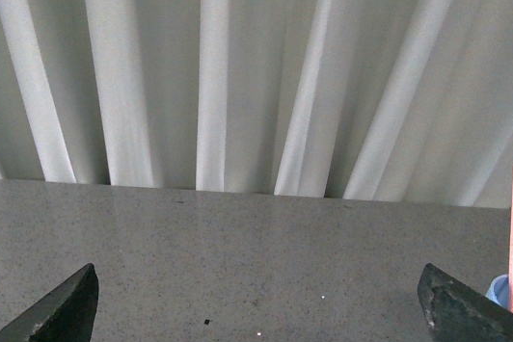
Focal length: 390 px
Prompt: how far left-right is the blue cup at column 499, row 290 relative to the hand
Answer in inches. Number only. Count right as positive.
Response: 10.0

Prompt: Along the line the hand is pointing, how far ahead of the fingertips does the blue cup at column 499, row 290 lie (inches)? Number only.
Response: 7.4

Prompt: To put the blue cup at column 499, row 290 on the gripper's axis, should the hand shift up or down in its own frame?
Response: down

